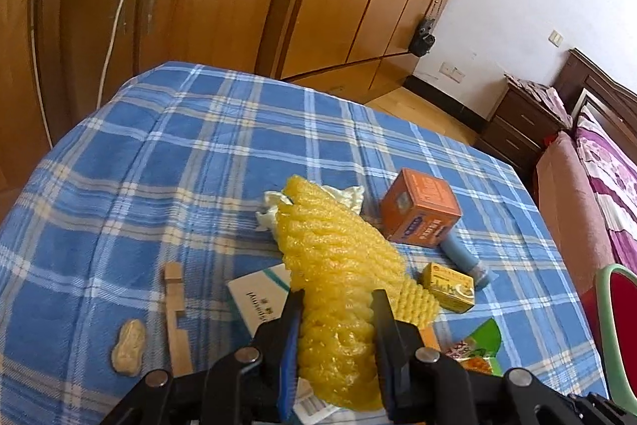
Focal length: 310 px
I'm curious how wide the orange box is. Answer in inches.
2.6

